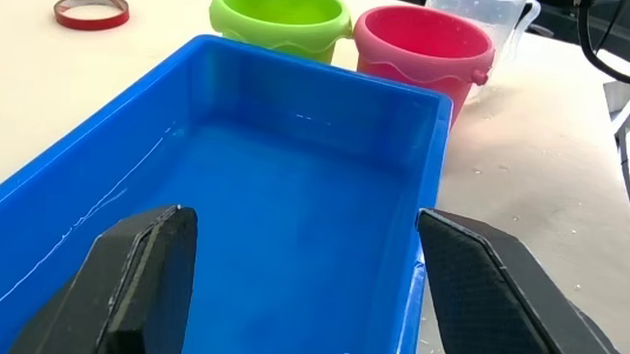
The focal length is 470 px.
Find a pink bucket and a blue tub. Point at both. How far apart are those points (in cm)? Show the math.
Pink bucket: at (403, 58), depth ≈ 35.9 cm
Blue tub: at (305, 164), depth ≈ 34.0 cm
Offset across the image ≈ 11.4 cm
Depth offset = 35.9 - 34.0 = 1.9 cm
Straight-line distance = sqrt(offset across the image^2 + depth offset^2) = sqrt(11.4^2 + 1.9^2) = 11.6 cm
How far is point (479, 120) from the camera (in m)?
0.455
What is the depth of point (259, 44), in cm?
37.5
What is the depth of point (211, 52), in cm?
34.6
